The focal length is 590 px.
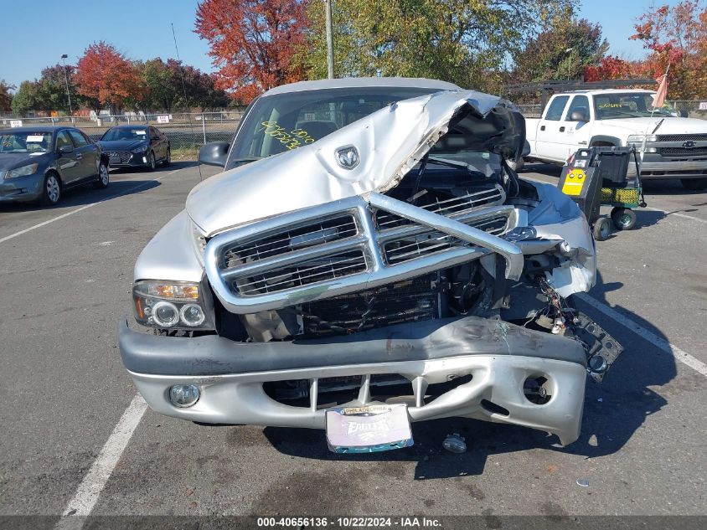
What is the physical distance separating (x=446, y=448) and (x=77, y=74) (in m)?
44.8

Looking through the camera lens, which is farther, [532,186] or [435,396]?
[532,186]

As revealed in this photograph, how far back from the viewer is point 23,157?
11.3 meters

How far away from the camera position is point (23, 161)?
36.6ft

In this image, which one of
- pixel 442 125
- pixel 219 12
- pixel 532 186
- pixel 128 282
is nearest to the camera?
pixel 442 125

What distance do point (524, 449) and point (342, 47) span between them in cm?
1606

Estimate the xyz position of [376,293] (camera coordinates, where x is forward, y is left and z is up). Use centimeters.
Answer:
(274, -11, -13)

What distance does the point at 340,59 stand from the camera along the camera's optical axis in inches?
687

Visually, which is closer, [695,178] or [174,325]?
[174,325]

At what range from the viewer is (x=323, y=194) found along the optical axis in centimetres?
253

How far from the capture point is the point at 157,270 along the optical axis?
8.86 feet

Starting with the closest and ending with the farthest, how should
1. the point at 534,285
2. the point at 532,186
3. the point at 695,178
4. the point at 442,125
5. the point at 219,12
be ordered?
1. the point at 442,125
2. the point at 534,285
3. the point at 532,186
4. the point at 695,178
5. the point at 219,12

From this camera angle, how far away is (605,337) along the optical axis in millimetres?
3013

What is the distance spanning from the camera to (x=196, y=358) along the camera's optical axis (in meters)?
2.53

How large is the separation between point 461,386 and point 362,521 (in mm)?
747

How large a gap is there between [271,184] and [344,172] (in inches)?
13.0

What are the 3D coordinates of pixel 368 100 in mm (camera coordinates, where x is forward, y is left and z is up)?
(4395, -116, 1238)

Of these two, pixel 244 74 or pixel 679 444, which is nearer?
pixel 679 444

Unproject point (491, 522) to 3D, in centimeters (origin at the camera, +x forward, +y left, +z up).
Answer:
(258, -61, -113)

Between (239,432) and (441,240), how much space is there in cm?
166

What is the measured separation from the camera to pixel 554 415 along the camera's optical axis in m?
2.61

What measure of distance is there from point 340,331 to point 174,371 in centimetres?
76

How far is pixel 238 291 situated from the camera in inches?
96.1
